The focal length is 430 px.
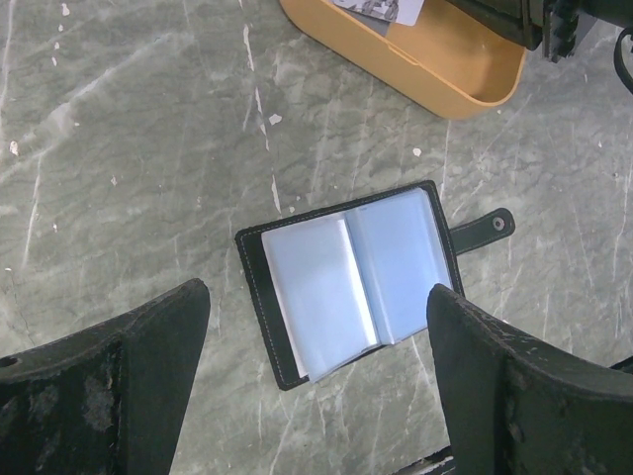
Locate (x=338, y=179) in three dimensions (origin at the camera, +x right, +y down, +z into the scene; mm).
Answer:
(16, -40, 297)

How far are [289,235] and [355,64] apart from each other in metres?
0.137

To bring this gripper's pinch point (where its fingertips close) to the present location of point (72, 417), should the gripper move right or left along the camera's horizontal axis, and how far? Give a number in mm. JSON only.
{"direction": "left", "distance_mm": 42}

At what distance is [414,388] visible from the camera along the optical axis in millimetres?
308

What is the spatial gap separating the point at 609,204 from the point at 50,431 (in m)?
0.480

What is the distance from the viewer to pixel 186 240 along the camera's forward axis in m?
0.256

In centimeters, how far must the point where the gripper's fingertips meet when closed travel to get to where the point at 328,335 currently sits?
13.1

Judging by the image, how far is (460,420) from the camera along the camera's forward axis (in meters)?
0.107

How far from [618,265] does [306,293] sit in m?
0.335

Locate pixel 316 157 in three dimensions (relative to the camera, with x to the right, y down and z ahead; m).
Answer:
(0.001, -0.054, 0.292)

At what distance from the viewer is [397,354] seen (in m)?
0.304

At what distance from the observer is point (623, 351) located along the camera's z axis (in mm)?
400

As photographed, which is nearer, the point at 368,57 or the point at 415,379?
the point at 368,57

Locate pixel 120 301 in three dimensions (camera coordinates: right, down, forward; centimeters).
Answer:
(-10.9, 3.5, 24.1)

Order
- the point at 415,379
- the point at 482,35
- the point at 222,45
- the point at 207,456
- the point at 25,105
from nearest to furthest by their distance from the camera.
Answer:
the point at 25,105
the point at 207,456
the point at 222,45
the point at 415,379
the point at 482,35

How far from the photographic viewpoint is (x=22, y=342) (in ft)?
0.729

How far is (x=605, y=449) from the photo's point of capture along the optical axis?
53 mm

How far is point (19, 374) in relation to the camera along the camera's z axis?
70 mm

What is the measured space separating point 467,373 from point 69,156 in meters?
0.231

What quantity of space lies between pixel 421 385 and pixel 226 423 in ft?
0.464

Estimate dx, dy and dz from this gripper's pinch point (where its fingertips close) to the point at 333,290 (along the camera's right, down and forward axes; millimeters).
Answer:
(11, 16, 129)

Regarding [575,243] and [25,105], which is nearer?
[25,105]

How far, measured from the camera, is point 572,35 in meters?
0.233

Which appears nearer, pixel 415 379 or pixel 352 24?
pixel 352 24

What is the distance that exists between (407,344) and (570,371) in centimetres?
24.4

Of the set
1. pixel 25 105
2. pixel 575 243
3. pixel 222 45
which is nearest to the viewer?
pixel 25 105

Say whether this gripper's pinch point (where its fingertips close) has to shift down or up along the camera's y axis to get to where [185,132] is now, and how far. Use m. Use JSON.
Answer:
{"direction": "up", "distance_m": 0.082}
